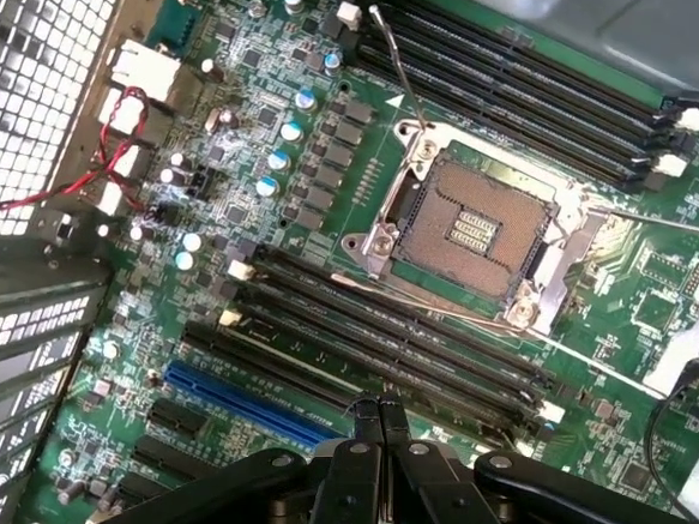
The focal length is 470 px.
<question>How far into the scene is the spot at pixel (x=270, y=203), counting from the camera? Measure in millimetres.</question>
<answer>About 214 mm.</answer>
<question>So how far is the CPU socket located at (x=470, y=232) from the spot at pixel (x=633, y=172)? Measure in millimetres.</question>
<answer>I get 74 mm.</answer>
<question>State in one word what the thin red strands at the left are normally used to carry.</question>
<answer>electricity</answer>
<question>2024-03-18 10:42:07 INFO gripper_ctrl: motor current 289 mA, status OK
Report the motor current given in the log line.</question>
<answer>289 mA</answer>
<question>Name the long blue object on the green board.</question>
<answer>an expansion card slot</answer>
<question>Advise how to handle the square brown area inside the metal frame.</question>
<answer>Avoid touching its delicate contacts</answer>
